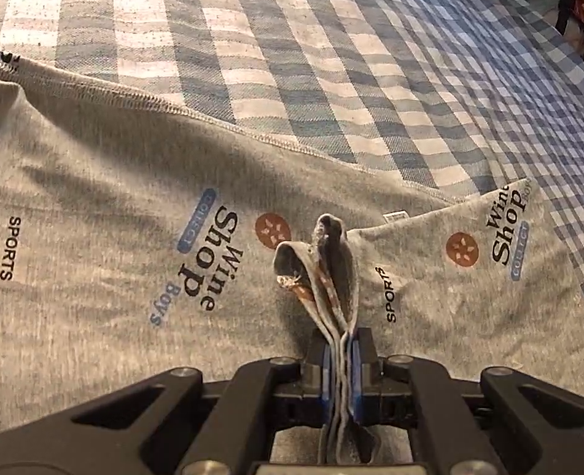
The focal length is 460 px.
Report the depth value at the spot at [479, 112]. about 355mm
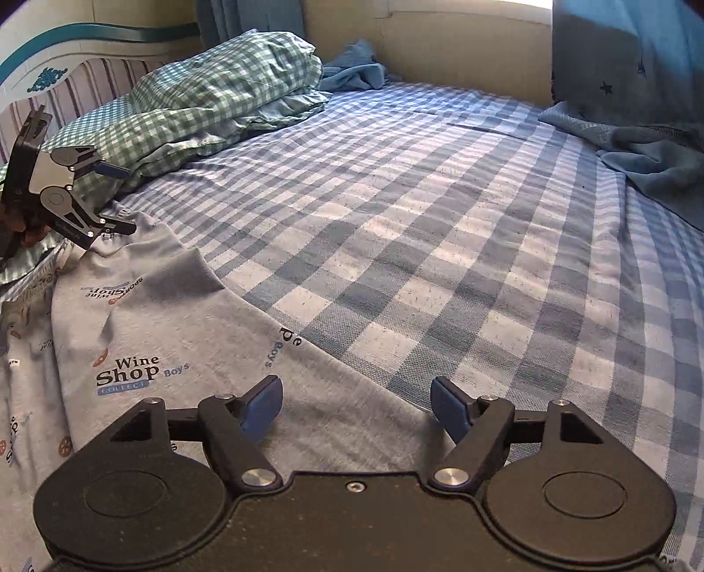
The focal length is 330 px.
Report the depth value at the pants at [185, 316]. about 224mm
